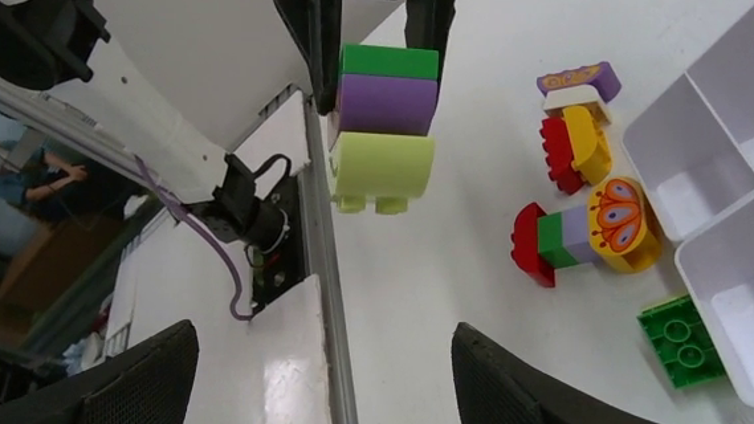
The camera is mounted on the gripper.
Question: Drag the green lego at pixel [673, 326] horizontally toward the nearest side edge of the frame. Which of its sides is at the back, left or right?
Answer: Left.

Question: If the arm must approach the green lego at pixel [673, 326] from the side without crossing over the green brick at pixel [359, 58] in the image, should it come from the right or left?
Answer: Right.

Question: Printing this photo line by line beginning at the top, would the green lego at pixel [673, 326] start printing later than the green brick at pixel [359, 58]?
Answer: Yes.

